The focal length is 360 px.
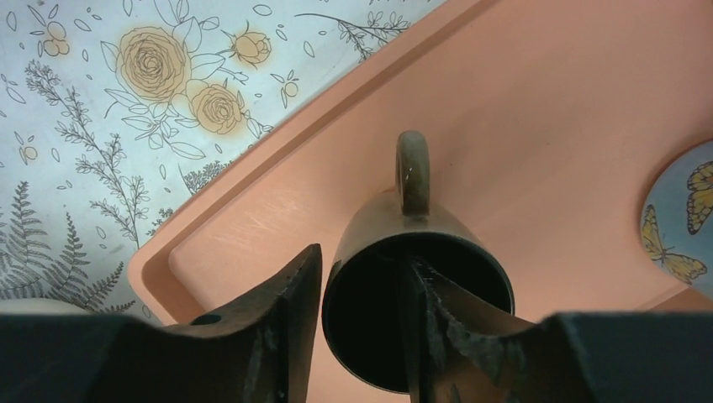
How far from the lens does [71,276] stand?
235mm

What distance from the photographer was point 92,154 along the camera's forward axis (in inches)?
8.36

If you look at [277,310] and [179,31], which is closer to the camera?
[277,310]

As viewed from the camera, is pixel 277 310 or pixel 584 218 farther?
pixel 584 218

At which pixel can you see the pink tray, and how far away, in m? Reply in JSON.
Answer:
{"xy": [546, 126], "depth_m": 0.195}

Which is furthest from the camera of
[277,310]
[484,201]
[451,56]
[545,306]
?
[545,306]

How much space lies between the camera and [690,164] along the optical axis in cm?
18.4

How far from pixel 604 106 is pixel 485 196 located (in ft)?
0.25

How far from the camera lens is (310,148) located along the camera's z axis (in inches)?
7.74

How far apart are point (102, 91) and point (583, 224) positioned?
285mm

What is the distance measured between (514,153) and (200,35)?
7.18 inches

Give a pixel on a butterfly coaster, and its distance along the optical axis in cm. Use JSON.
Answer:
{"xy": [685, 214], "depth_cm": 17.5}

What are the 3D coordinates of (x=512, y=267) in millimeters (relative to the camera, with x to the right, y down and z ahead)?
(92, 37, 219)

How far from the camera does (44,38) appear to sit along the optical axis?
0.19 m

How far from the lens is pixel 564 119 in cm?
19.4

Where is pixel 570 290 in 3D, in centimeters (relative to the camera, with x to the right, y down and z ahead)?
(13.1, 5.3, 22.4)

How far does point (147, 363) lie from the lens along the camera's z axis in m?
0.03

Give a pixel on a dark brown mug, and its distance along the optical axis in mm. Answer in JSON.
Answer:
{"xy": [404, 222], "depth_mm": 133}

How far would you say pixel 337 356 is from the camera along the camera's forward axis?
13.3 cm

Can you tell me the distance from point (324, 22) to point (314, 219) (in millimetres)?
107
